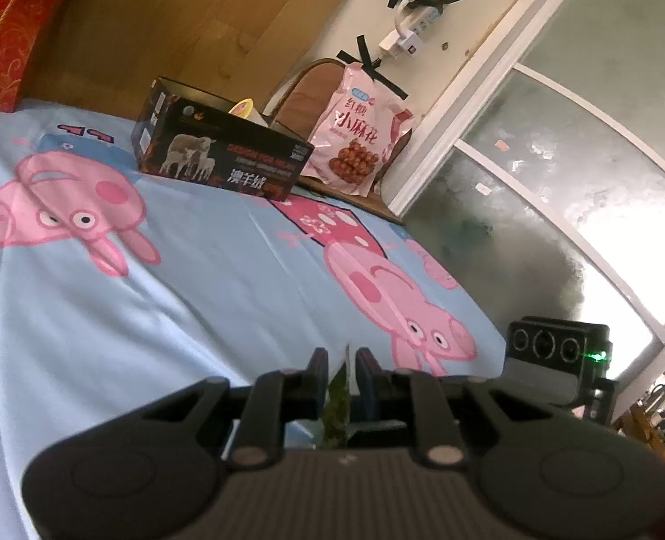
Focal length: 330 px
* **pink snack bag pixel:** (356,129)
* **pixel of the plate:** Not found.
* **farther from viewpoint point (624,299) vs point (385,290):** Point (624,299).
* **depth order point (400,72) vs point (429,431) - farther:** Point (400,72).
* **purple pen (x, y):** Not found.
* **wooden headboard (x, y):** (183,31)
